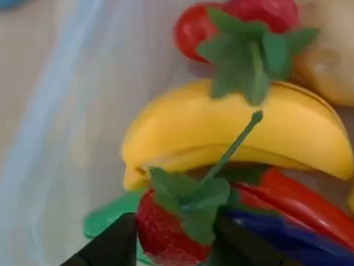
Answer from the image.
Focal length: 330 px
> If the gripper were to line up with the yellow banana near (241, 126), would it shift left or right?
Right
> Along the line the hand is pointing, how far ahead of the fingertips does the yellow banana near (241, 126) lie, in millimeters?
19 mm
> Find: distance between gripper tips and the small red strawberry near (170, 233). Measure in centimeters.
1.8 cm
